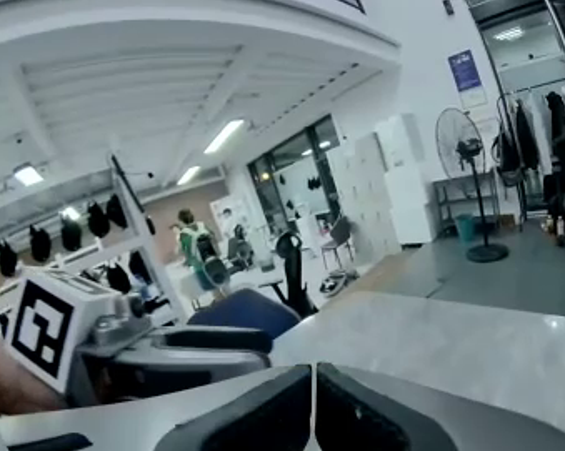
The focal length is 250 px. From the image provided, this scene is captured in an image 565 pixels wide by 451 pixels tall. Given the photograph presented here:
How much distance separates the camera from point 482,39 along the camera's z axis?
2.078 meters

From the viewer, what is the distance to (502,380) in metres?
0.264

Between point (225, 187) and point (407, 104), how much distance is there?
421.1 centimetres

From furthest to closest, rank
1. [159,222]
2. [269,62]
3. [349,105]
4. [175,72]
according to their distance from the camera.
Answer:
[159,222] → [349,105] → [269,62] → [175,72]

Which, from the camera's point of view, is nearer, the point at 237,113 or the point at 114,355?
the point at 114,355

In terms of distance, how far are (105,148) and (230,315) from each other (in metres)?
3.604

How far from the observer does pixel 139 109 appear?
8.803 ft

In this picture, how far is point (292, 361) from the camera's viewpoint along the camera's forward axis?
0.556 m

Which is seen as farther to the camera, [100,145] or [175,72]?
[100,145]

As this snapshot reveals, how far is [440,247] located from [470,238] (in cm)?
36.2

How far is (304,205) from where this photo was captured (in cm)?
534.2

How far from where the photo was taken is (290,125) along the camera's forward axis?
15.679 ft

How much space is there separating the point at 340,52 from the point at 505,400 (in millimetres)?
2973

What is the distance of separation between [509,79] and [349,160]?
7.806 ft

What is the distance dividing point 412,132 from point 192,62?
2676 millimetres

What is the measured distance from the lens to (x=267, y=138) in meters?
5.295

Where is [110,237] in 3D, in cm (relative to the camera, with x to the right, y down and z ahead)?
(-124.5, 6.7, 167.6)

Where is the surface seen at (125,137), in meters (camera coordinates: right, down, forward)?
(-2.181, -1.234, 3.206)

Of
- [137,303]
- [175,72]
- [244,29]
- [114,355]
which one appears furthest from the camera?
[175,72]

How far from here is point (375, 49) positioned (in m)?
2.539

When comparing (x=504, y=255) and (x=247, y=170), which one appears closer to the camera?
(x=504, y=255)

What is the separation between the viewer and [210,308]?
2.955ft

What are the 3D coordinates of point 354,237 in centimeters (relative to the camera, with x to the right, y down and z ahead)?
(116.3, 18.3, 397.6)
